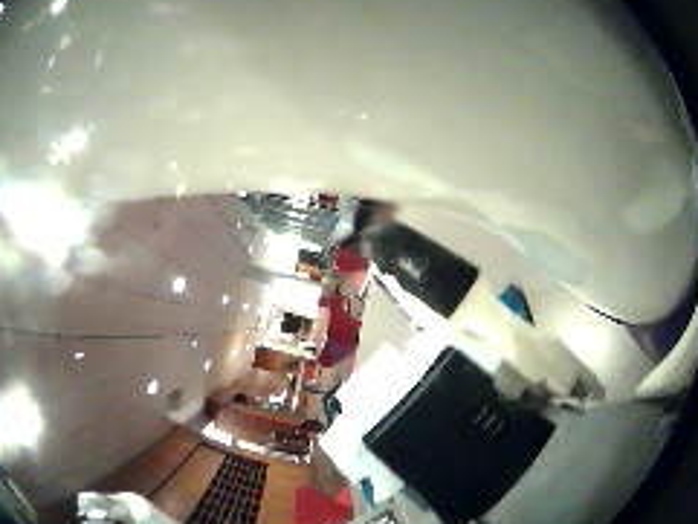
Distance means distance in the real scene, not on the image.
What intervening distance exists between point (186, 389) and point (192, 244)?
2.937 meters

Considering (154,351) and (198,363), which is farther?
(198,363)

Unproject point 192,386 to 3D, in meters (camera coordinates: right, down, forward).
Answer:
(-3.086, 2.642, 3.461)

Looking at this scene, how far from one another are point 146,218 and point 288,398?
16.349 feet

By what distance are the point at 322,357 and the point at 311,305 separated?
4.070 m

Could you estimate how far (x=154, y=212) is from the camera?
2.091m

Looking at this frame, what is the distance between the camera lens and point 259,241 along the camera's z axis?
5.500 meters

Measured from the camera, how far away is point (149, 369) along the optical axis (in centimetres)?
226.0

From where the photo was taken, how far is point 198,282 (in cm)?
336.3

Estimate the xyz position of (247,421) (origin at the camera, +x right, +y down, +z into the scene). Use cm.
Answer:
(-218.0, 374.5, 408.7)

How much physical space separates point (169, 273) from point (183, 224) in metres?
0.786

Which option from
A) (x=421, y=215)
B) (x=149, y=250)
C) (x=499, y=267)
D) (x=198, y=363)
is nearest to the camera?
(x=499, y=267)

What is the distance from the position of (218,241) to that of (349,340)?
3.489 m

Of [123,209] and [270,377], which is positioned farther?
[270,377]

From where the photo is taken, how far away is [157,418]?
2359 mm

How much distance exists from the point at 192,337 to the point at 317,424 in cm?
323.1

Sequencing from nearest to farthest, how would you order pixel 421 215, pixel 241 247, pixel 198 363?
pixel 421 215 → pixel 198 363 → pixel 241 247

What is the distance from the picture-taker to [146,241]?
2047 millimetres

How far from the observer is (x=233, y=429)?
3.849 meters

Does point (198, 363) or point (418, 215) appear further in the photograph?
point (198, 363)

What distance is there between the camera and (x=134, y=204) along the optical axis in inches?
68.29

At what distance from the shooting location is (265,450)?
3646 millimetres

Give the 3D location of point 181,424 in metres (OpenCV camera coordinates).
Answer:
(-3.221, 3.408, 3.014)
